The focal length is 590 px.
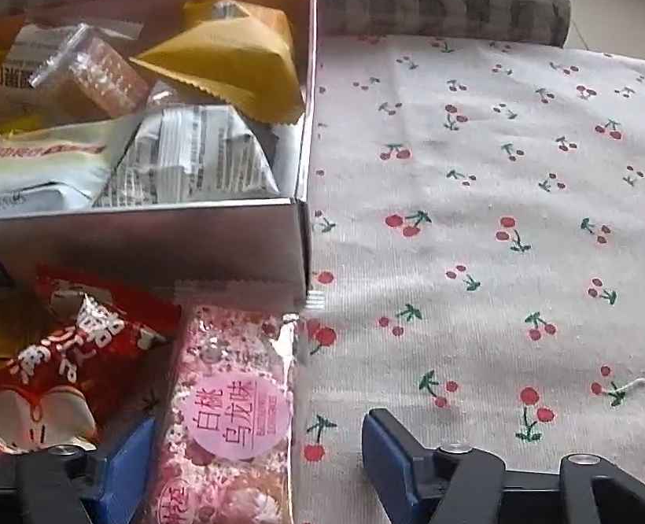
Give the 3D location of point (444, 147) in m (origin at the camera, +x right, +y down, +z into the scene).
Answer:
(0.056, -0.053, 0.264)

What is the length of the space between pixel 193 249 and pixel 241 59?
0.09 m

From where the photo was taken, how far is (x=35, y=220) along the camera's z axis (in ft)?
0.57

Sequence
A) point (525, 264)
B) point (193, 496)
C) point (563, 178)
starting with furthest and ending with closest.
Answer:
point (563, 178)
point (525, 264)
point (193, 496)

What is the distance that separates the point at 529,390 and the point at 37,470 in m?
0.15

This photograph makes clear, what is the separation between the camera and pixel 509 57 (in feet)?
1.05

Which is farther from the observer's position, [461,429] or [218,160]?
[218,160]

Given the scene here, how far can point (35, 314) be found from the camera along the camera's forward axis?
191mm

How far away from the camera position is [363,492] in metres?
0.16

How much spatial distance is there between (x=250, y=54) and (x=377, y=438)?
171 mm

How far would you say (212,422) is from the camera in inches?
4.95

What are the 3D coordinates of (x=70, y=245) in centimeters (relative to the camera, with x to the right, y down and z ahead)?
(-8.3, -0.6, 18.3)

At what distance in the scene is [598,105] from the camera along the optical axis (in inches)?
11.28

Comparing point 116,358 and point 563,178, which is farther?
point 563,178

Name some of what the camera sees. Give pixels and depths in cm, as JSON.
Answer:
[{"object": "cherry-print cloth", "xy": [577, 249], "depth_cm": 21.9}, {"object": "red packet", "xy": [57, 368], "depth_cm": 15.4}, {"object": "pink snack bar", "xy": [233, 422], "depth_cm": 12.6}, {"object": "silver box", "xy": [135, 249], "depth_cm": 18.5}]

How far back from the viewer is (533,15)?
0.34 meters

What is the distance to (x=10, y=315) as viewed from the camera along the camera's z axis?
19.1 cm

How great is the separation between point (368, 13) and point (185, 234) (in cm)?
22.7
